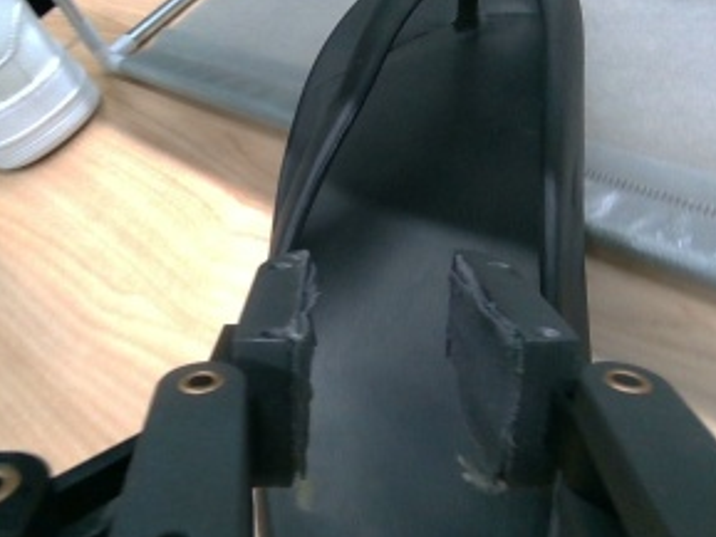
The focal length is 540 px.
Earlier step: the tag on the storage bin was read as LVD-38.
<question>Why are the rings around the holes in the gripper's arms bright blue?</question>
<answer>They aren't blue; they're brass-coloured.</answer>
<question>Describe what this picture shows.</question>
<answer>A dark gripper's two worn jaws are over a black flip-flop, with a wood-grain surface, grey fabric on a metal frame and part of a white shoe around it.</answer>
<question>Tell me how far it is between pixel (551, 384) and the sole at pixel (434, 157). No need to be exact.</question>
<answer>~13 cm</answer>
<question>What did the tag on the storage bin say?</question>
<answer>The storage bin's tag said LVD-38.</answer>
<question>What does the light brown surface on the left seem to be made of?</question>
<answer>It seems to be made of wood, or something with a wood-grain finish.</answer>
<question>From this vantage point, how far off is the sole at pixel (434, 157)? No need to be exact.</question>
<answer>~20 cm</answer>
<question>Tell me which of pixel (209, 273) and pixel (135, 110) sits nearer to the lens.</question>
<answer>pixel (209, 273)</answer>
